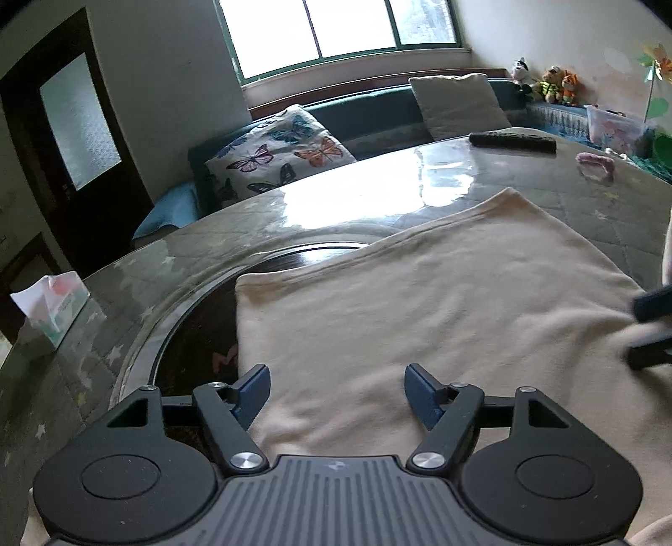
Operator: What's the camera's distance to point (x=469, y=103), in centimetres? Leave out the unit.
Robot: 154.0
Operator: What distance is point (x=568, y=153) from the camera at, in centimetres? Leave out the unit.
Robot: 38.4
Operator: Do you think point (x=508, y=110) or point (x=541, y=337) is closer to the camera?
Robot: point (x=541, y=337)
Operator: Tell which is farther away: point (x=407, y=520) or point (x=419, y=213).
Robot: point (x=419, y=213)
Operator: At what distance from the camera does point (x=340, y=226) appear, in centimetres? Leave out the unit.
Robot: 33.1
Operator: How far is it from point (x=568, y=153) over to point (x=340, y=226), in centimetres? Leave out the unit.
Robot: 42.7
